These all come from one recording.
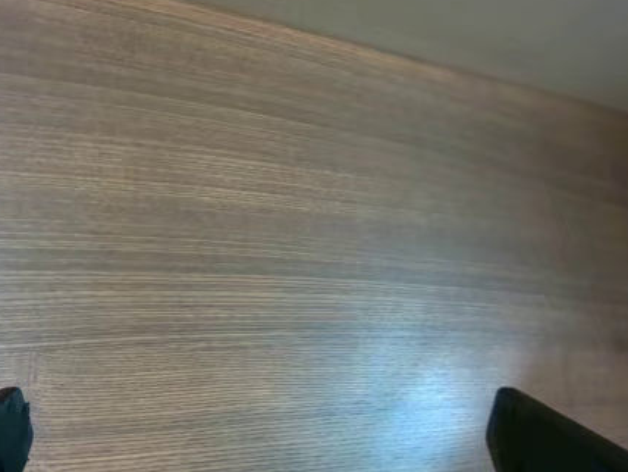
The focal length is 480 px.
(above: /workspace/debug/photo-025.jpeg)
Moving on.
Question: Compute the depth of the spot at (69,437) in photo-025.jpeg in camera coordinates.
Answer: 25.9 cm.

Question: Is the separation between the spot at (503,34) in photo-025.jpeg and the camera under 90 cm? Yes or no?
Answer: Yes.

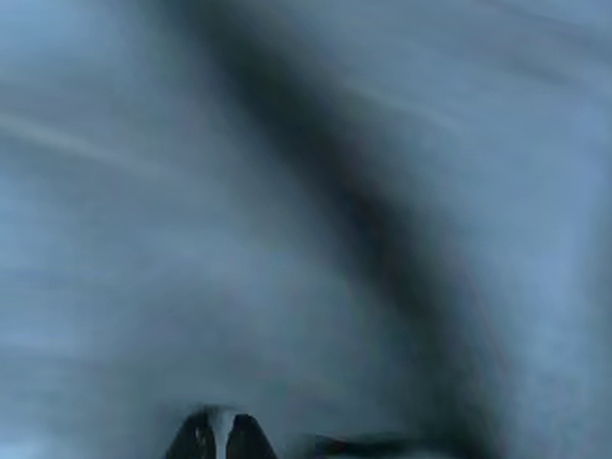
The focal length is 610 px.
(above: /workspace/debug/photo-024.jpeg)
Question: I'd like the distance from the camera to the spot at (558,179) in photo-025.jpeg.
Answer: 54.4 cm.

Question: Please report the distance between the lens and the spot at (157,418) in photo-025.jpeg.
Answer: 28.5 cm.

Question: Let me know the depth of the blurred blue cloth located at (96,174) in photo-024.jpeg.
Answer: 11.5 cm.

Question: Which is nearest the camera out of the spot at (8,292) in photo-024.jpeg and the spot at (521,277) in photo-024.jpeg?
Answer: The spot at (8,292) in photo-024.jpeg.

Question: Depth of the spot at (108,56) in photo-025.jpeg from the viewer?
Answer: 34.3 cm.

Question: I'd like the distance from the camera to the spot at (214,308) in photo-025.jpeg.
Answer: 32.3 cm.

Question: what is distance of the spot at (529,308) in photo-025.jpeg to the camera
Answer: 46.2 cm.

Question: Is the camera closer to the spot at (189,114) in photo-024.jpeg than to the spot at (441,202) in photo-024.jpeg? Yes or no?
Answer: Yes.

